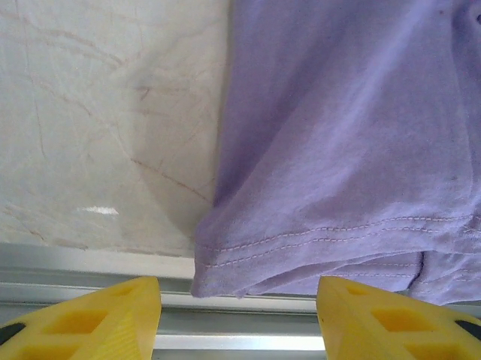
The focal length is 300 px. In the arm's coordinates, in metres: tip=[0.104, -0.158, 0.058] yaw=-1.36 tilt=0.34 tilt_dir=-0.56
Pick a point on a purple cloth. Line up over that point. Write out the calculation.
Purple cloth: pixel (349, 172)
Spot straight below the gripper: (222, 255)
Gap right in the image: about 0.060 m
Gap up in the image: about 0.030 m
Image right, in the arm's axes = (cos(yaw), sin(yaw)) = (cos(-1.36), sin(-1.36)) = (0.209, -0.978)
Image up, in the arm's axes = (-sin(yaw), cos(yaw)) = (0.978, 0.209)
Move = gap right * image right + gap up * image up = 0.060 * (0.209, -0.978) + 0.030 * (0.978, 0.209) = (0.042, -0.052) m
New position = tip + move = (0.104, -0.158) + (0.042, -0.052) = (0.146, -0.210) m
Length of the move = sqrt(0.042^2 + (-0.052)^2) = 0.067 m
Lined up before the move (within 0.02 m)? 0.067 >= 0.02, so no
